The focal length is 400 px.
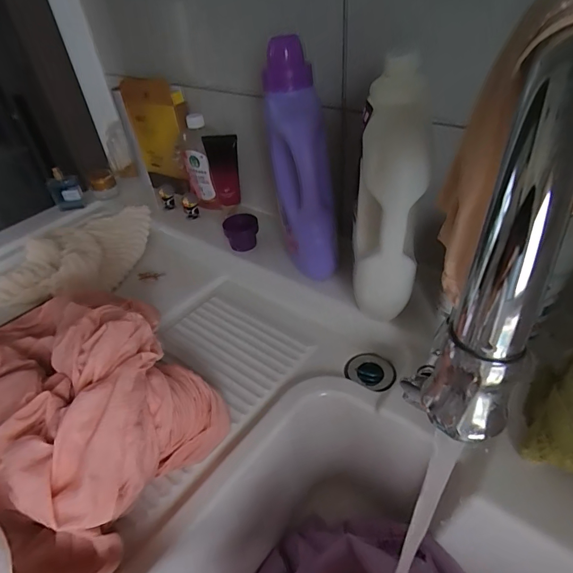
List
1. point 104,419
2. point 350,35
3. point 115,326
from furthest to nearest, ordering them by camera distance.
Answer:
point 350,35
point 115,326
point 104,419

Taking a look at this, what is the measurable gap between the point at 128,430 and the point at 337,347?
306 millimetres

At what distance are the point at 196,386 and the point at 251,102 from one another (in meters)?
0.43

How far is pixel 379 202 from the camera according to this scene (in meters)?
0.41

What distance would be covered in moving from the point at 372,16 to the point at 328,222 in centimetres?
24.1

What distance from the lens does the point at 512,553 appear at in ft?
1.24

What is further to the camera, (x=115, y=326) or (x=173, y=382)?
(x=173, y=382)

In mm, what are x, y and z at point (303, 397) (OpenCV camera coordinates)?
(20, 134, 484)

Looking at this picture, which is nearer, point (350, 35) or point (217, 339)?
point (350, 35)

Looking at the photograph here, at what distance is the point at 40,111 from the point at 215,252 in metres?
0.50

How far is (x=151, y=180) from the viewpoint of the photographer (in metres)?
0.87

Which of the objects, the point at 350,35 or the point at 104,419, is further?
the point at 350,35

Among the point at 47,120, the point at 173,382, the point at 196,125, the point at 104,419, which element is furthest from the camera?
the point at 47,120

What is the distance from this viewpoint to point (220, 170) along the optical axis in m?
0.70

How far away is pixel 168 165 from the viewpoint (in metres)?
0.81

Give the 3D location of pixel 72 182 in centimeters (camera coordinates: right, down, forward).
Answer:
(-43.8, -21.3, 82.1)

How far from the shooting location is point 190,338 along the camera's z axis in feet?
1.89

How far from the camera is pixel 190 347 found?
560mm

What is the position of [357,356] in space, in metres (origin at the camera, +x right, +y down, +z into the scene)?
(0.097, 0.096, 0.550)

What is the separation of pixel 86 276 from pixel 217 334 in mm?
225

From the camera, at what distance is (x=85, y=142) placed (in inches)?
35.46

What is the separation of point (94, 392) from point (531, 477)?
0.40 meters

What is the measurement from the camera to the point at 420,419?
0.44 m
